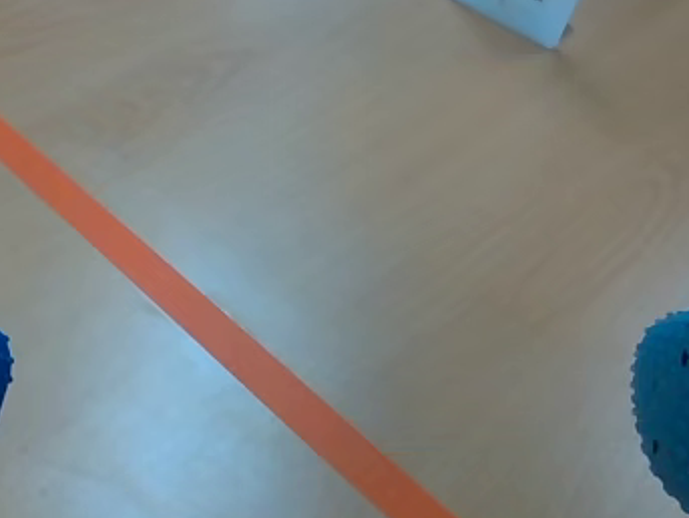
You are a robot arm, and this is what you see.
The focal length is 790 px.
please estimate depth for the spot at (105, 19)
47.5 cm.
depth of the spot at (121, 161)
39.9 cm.
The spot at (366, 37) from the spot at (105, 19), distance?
15.9 cm.
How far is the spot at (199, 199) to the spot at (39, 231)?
7.9 cm.
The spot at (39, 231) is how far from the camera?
36.2 cm.
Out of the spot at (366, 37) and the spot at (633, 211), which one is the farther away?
The spot at (366, 37).
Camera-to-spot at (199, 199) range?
38.9 cm.
